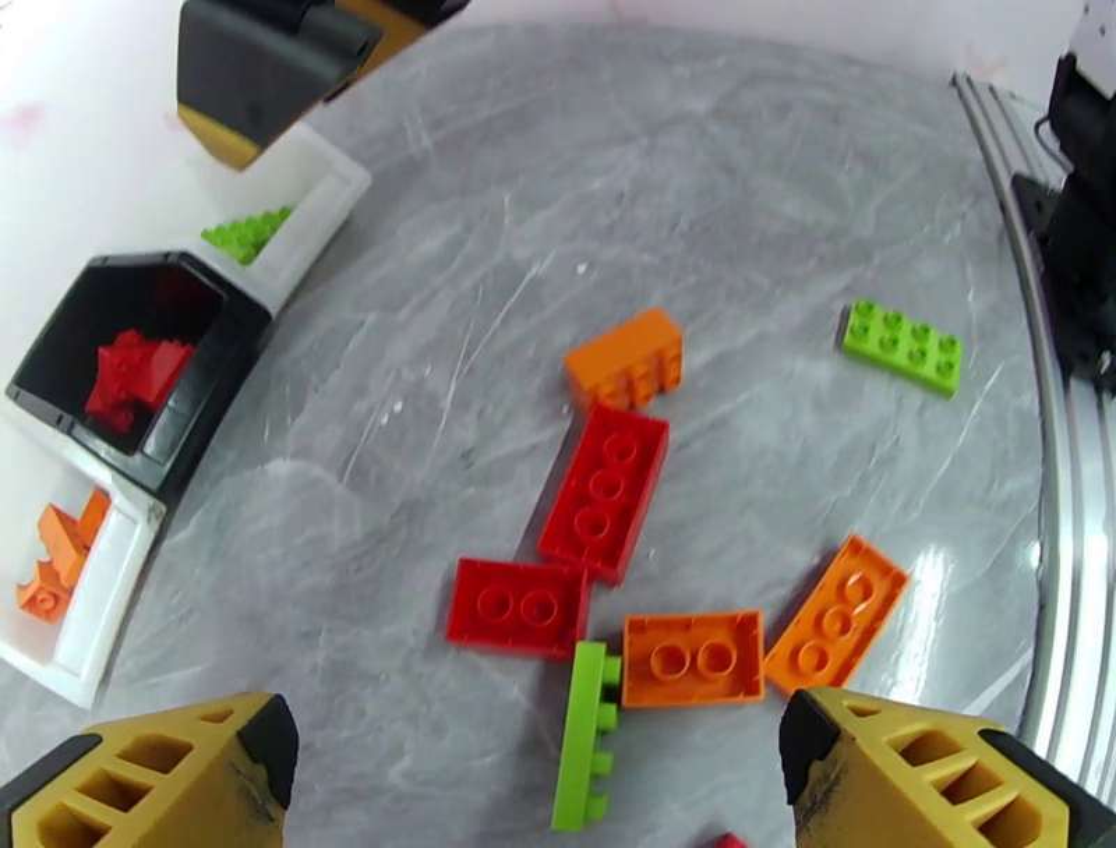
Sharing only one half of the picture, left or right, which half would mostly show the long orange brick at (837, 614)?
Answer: Right.
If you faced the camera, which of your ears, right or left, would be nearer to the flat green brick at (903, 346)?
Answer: Left.
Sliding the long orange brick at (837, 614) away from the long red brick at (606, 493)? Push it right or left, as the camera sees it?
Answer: Right.
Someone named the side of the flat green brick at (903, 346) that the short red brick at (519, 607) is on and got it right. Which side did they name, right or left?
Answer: Left.
